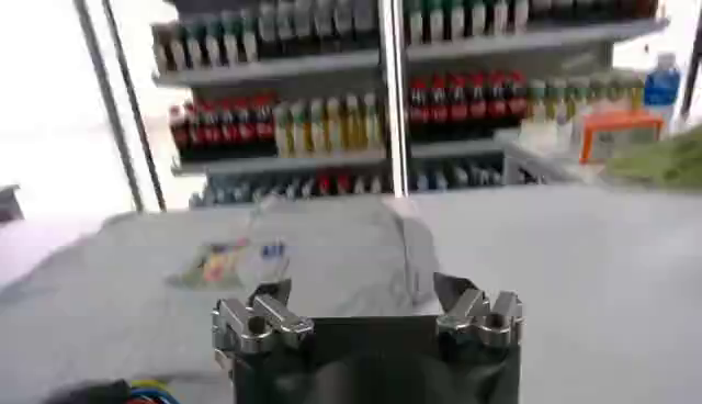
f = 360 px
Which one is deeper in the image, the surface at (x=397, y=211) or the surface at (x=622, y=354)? the surface at (x=397, y=211)
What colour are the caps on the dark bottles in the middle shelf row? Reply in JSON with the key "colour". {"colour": "red"}
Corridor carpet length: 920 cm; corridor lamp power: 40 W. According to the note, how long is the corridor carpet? 920 cm
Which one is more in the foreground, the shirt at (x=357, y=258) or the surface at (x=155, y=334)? the surface at (x=155, y=334)
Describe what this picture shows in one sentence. A gripper with metal-tipped jaws faces a pale surface with a rumpled grey cloth on it, in front of shelves stocked with rows of bottled drinks.
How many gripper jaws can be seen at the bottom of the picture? Two
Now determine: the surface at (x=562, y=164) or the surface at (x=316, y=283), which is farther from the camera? the surface at (x=562, y=164)
